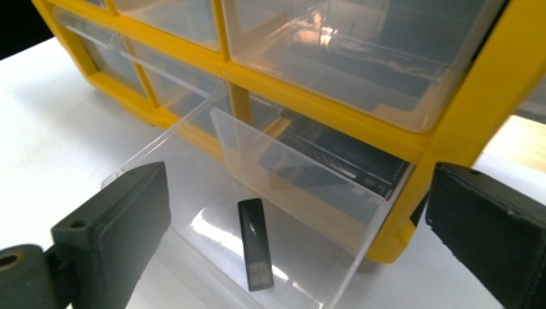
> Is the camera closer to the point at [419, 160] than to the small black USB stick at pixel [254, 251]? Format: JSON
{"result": true}
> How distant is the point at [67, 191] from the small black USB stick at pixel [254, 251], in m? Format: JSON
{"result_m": 0.195}
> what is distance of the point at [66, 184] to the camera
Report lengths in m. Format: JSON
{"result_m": 0.262}
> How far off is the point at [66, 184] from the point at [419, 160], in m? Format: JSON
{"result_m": 0.296}
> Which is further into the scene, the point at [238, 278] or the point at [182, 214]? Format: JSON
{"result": "point at [182, 214]"}
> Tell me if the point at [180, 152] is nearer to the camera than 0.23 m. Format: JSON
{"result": true}
